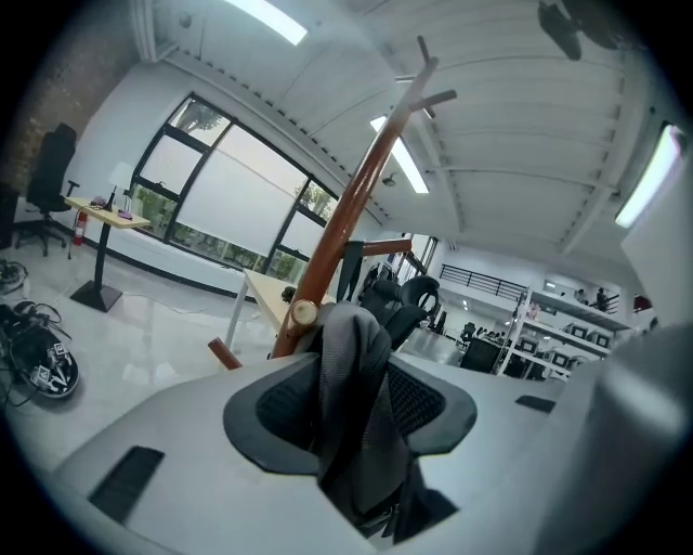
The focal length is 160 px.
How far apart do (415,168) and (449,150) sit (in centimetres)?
47.4

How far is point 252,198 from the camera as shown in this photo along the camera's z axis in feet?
7.20

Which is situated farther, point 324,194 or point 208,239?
point 324,194

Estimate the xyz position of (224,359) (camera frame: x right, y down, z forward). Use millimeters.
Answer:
(-139, 94, 145)

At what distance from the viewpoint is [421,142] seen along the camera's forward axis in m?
1.45

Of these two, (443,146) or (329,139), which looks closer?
(443,146)

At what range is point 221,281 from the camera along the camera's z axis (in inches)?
77.06

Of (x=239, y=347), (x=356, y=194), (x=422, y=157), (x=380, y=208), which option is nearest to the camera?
(x=356, y=194)

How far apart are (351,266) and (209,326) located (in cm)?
177.1

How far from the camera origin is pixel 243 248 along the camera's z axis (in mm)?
2339

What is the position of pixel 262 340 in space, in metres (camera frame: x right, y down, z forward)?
(-0.873, 0.665, 1.471)

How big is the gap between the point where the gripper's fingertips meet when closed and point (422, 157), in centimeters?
233.5

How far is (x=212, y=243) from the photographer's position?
2003 mm

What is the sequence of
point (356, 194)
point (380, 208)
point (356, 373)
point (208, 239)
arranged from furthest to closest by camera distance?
point (380, 208)
point (208, 239)
point (356, 194)
point (356, 373)

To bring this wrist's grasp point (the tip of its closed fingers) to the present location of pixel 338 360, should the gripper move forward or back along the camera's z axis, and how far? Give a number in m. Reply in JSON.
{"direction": "back", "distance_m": 0.024}

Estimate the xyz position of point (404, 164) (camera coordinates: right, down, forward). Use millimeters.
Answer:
(614, -1231, 1549)

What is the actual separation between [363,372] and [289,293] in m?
0.83

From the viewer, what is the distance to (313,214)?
9.696 feet

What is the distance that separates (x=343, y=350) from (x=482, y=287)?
4.99 m

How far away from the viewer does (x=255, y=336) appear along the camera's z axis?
148.9 cm

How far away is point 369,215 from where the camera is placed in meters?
3.54

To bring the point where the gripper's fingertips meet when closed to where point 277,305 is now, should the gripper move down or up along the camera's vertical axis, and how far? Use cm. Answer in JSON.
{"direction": "down", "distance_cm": 8.2}

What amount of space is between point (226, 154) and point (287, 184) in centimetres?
107.5

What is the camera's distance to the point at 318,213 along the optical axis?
301.6 centimetres

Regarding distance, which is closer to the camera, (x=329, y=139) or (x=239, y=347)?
(x=239, y=347)

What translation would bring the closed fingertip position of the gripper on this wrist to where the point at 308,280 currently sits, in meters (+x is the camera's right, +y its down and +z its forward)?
(-0.050, -0.048, 0.054)

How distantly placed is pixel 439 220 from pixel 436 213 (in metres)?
0.27
